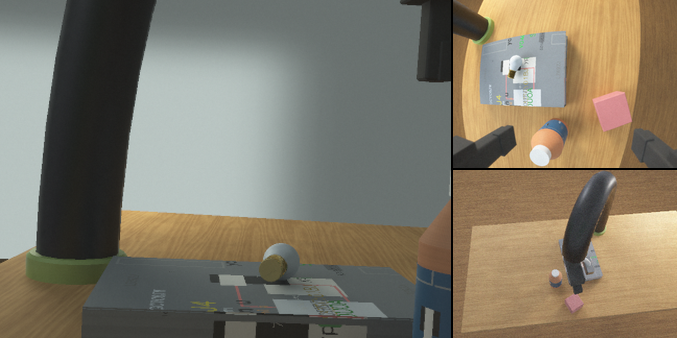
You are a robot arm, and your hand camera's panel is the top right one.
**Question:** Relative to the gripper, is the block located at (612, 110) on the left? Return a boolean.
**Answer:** false

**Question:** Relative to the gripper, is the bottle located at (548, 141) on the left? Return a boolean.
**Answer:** true

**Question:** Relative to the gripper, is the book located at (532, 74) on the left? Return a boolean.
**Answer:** true

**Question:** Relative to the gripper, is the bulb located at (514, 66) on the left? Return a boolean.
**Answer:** true

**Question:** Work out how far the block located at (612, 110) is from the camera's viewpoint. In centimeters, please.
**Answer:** That's 21.0cm.

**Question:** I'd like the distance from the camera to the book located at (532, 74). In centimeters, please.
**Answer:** That's 23.4cm.

